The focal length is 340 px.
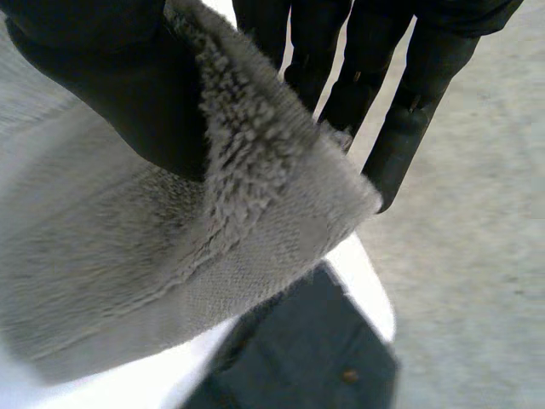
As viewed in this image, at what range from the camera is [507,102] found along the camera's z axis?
48.2 centimetres

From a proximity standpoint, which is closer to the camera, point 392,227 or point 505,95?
point 505,95

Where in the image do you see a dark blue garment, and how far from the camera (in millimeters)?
[306, 358], 337 millimeters

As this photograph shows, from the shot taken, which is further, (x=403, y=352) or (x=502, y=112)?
(x=403, y=352)

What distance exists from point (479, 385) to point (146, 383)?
0.608 m

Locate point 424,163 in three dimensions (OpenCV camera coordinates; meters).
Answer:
(0.259, -0.064, 0.559)

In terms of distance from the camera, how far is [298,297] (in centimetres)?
35.3

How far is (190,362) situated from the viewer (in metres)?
0.296

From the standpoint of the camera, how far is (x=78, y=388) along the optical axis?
231 millimetres

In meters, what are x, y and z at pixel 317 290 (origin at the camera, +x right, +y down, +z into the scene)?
(0.053, 0.098, 0.372)

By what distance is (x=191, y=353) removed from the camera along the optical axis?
0.984 feet

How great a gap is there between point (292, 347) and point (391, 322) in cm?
39.6

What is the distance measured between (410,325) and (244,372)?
1.491 feet

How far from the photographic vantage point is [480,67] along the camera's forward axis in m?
0.488

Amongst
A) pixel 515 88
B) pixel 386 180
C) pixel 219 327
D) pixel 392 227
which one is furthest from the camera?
pixel 392 227

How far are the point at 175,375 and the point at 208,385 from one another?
33mm

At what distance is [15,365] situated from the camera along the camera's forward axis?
8.26 inches

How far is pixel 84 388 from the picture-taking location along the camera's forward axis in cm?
23.3
